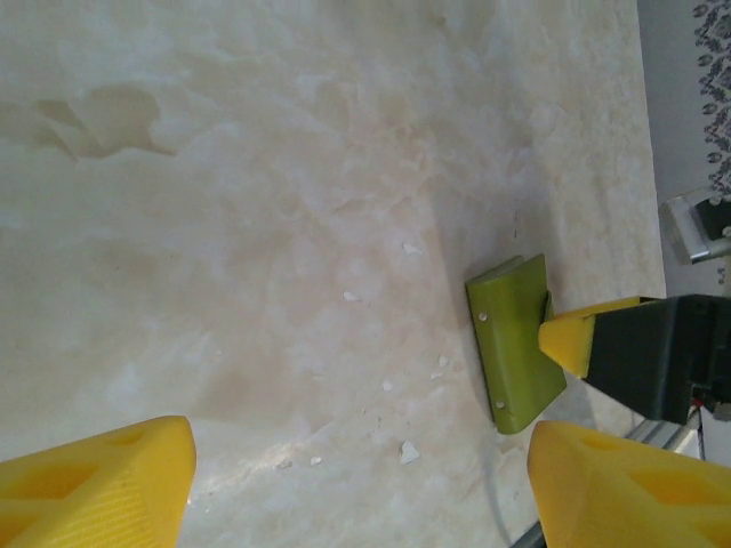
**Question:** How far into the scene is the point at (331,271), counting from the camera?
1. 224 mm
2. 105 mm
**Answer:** 1

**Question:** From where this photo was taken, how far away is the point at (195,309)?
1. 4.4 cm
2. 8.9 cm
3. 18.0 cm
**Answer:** 3

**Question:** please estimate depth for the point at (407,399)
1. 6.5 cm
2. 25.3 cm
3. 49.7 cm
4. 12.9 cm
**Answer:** 2

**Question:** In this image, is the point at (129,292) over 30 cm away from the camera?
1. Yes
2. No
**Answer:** 2

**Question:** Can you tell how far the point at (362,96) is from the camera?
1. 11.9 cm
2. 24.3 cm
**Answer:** 2

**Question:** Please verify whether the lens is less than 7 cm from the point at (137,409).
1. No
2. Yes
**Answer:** 1

